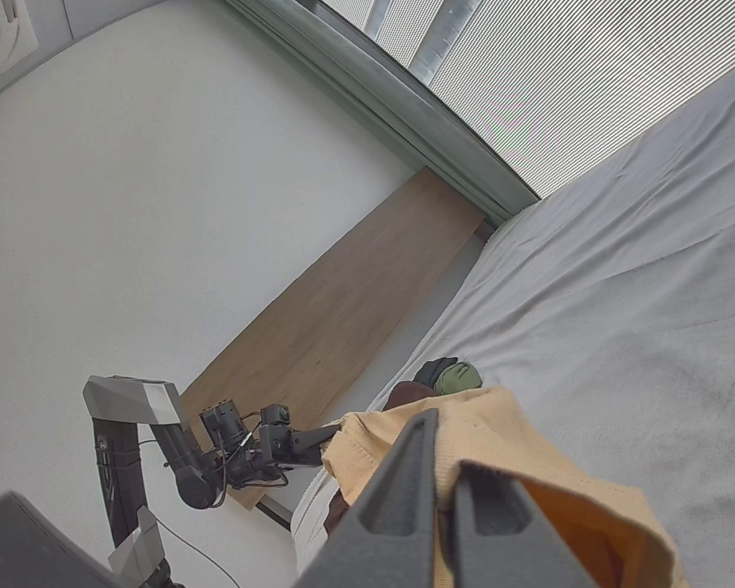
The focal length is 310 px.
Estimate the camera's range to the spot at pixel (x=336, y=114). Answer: Approximately 4.8 ft
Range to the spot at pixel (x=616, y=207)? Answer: Approximately 1.8 ft
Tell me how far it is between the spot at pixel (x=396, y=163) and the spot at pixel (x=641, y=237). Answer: Approximately 4.1 ft
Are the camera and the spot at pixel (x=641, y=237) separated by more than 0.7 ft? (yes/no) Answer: Yes
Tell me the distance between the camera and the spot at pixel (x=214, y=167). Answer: Approximately 4.0 ft
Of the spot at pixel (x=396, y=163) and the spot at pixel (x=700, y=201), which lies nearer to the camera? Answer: The spot at pixel (x=700, y=201)
